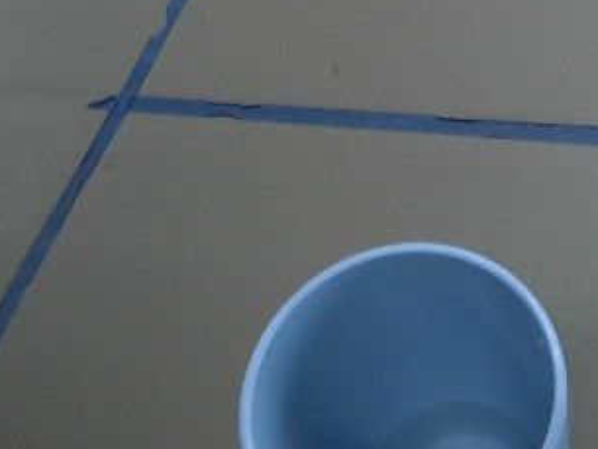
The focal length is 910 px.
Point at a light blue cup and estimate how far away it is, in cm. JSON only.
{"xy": [404, 391], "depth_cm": 28.5}
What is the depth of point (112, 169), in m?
0.415
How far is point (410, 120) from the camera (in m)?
0.401
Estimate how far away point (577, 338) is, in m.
0.322
